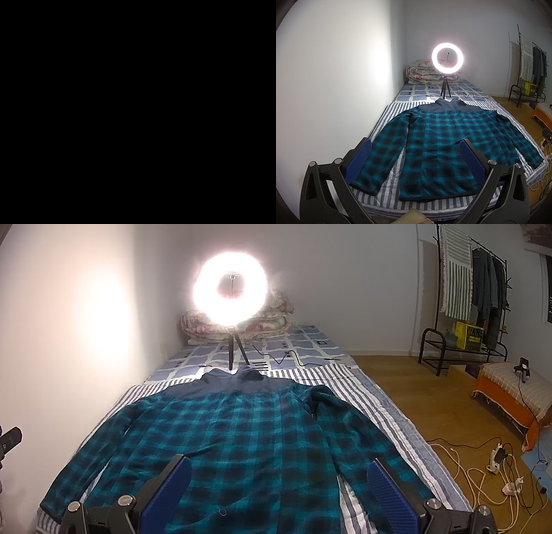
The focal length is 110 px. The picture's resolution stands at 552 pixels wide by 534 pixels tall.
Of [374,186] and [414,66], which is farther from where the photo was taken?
[414,66]

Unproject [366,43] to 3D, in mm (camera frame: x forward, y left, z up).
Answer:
(423, 245, 338)

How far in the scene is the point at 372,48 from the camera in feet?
1.624

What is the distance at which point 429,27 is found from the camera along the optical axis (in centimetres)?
142.9

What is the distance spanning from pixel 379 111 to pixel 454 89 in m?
0.885

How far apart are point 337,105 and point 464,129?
565 millimetres

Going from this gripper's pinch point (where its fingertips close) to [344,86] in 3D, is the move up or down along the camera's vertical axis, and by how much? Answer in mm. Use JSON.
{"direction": "up", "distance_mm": 116}

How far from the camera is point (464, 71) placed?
1.741 metres

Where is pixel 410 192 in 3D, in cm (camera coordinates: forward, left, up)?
(23.3, 1.0, -23.7)

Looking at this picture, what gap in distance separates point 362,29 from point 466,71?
188.4cm

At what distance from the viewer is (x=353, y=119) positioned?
386 mm

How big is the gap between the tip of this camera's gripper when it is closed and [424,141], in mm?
321

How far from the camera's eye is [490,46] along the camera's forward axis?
1428 millimetres

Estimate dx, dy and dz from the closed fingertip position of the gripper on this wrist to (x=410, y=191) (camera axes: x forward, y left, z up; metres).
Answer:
(0.106, 0.012, -0.201)

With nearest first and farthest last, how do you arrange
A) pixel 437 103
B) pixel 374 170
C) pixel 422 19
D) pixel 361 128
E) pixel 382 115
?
pixel 374 170 → pixel 361 128 → pixel 382 115 → pixel 437 103 → pixel 422 19

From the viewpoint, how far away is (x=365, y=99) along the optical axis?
482 mm

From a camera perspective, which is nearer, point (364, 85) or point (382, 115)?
point (364, 85)

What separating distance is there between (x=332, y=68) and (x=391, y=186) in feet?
1.380

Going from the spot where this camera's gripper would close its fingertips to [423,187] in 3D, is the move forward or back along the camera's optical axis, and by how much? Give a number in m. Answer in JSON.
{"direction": "forward", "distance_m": 0.115}

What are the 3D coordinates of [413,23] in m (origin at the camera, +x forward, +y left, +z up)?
(1.407, 0.021, 1.504)

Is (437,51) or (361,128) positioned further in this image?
(437,51)

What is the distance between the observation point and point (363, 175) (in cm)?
28.1

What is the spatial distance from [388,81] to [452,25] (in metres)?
1.667

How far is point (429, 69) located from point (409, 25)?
1002 mm

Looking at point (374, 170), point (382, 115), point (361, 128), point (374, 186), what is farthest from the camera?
point (382, 115)

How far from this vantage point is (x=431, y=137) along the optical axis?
45.6cm

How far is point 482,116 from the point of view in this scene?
57.5cm
